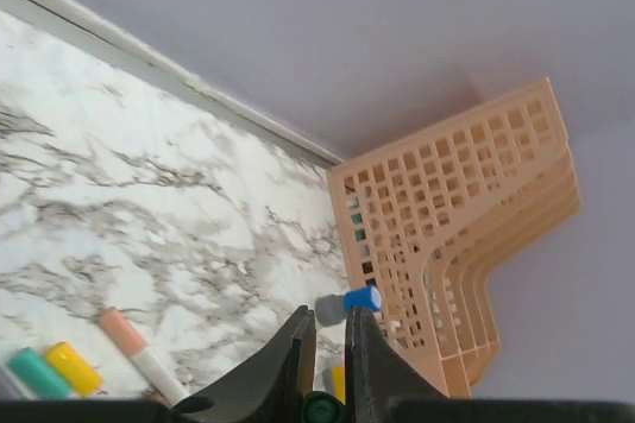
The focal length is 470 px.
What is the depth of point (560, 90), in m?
0.60
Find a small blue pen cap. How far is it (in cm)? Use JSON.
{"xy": [368, 297], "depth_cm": 45.7}
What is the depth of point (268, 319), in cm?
41.0
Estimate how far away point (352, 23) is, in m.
0.41
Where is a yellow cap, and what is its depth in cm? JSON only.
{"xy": [63, 359], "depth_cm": 23.8}
